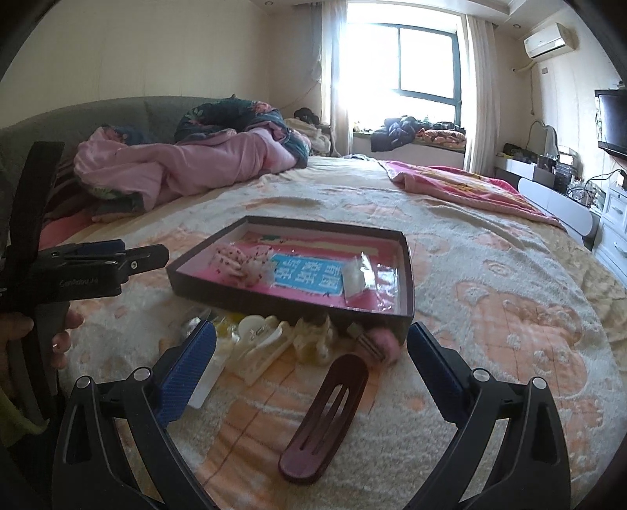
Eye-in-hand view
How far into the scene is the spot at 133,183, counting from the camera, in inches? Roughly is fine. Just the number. 24
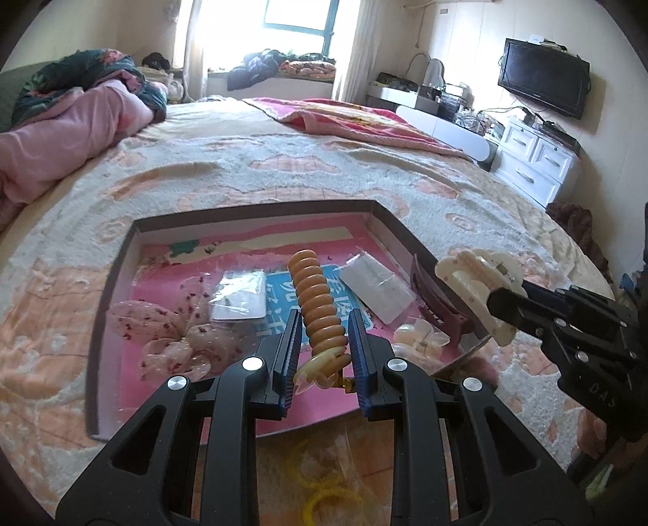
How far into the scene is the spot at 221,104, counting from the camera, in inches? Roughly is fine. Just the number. 44
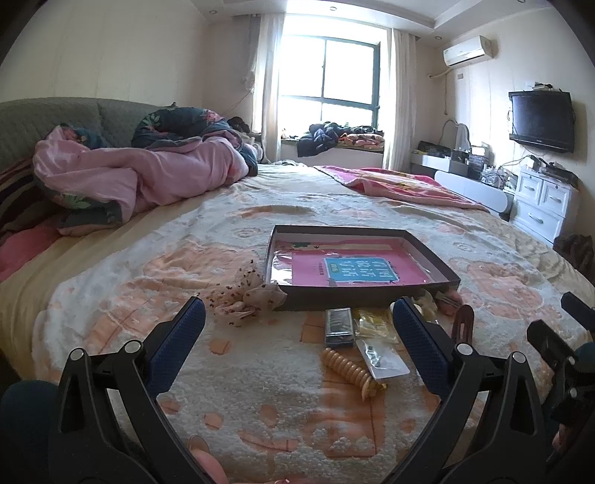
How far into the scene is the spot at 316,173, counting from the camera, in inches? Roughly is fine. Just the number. 59
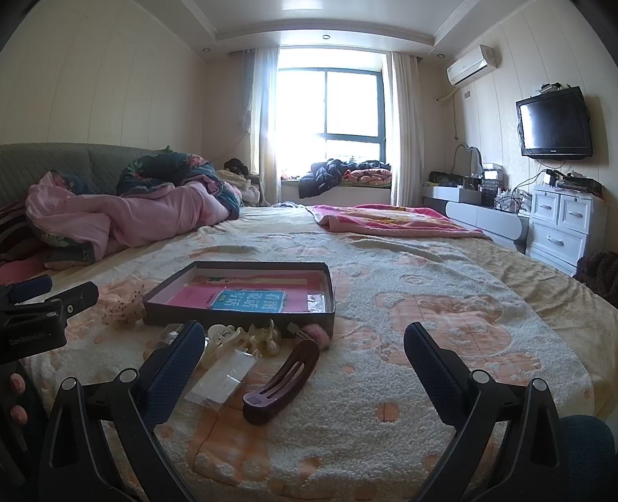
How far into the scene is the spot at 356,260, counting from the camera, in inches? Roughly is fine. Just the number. 26
